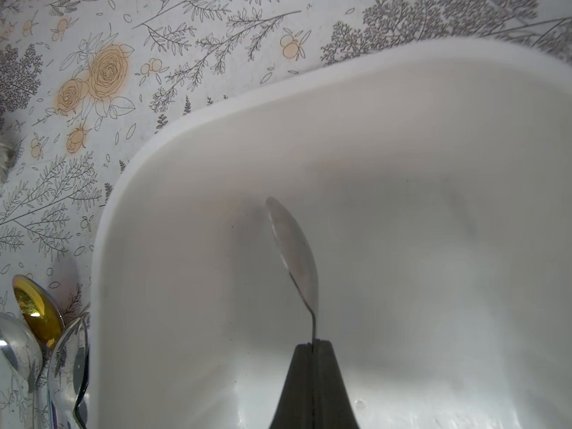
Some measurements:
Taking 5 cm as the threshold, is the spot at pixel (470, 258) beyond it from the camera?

Yes

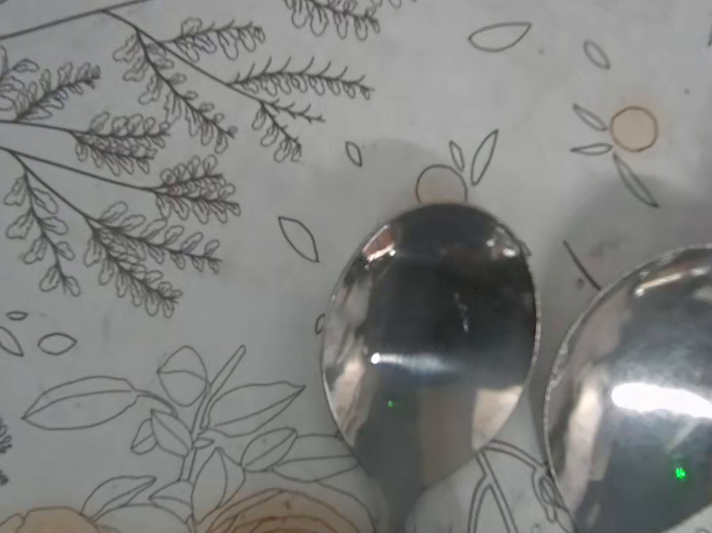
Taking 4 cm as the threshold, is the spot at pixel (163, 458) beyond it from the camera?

Yes

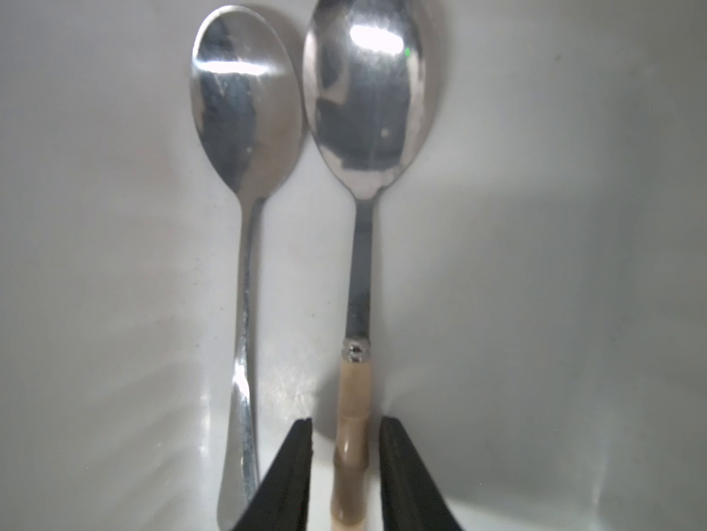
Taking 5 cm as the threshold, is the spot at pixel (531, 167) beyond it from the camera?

Yes

